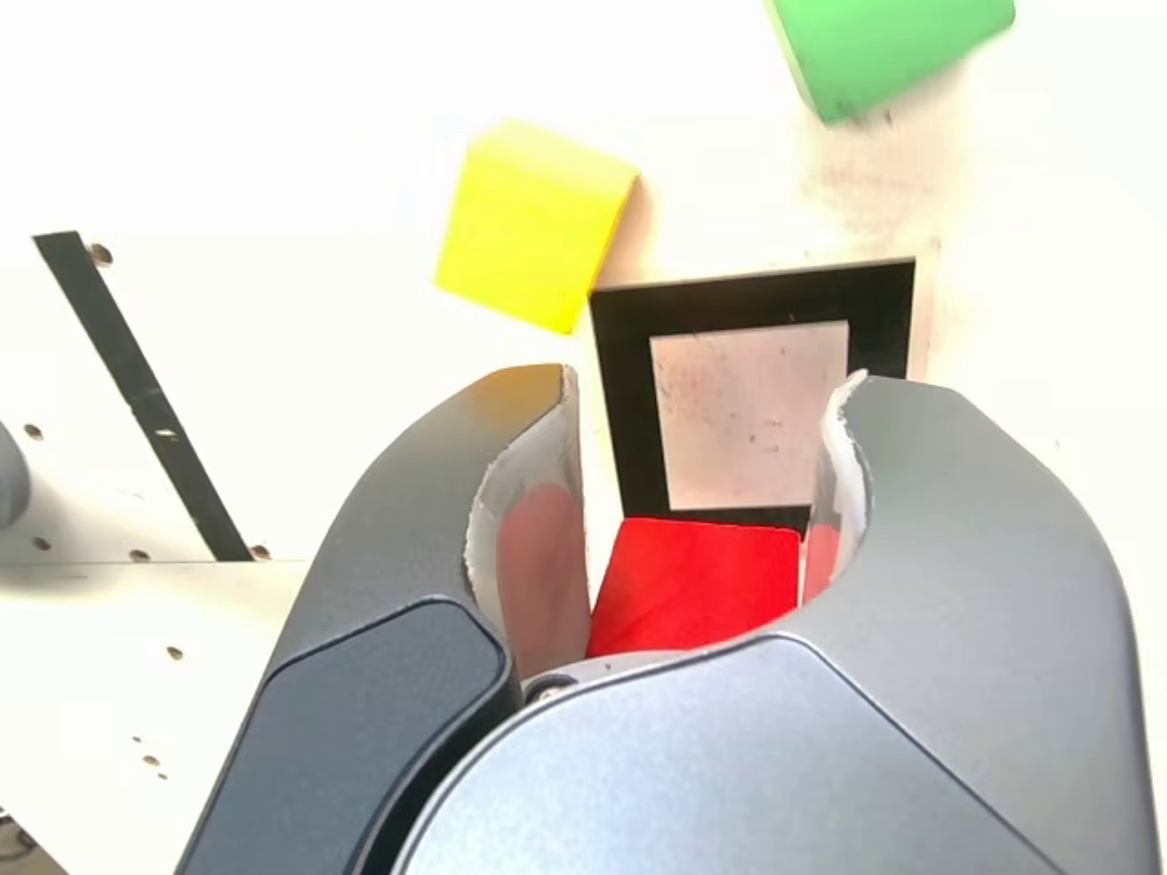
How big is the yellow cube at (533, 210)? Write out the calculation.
Real span ≈ 5.1 cm
Edges: (495, 307), (562, 138)
Span in the image = √((562 − 495)² + (307 − 138)²) = 182 px
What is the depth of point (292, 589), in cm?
32.3
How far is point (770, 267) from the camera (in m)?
0.213
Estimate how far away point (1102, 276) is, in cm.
20.0
